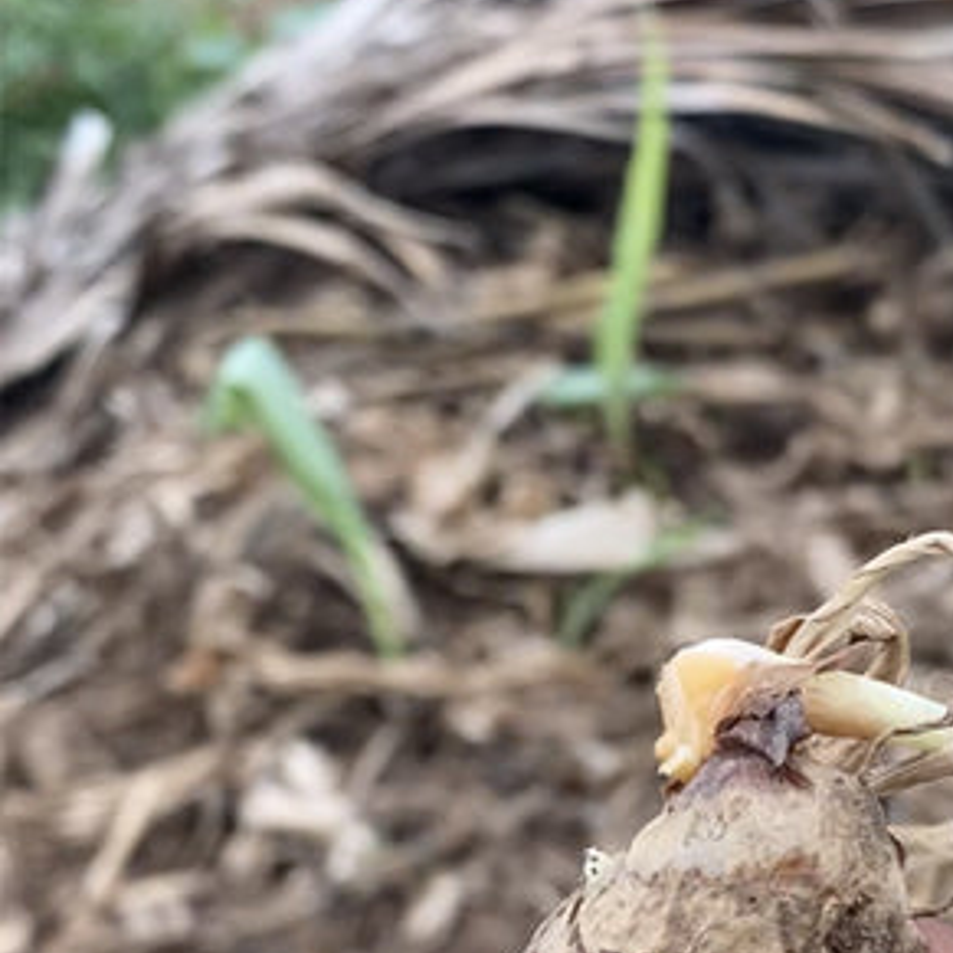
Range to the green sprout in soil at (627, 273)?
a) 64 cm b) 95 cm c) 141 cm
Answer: a
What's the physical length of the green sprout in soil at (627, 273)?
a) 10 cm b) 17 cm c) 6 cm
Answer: a
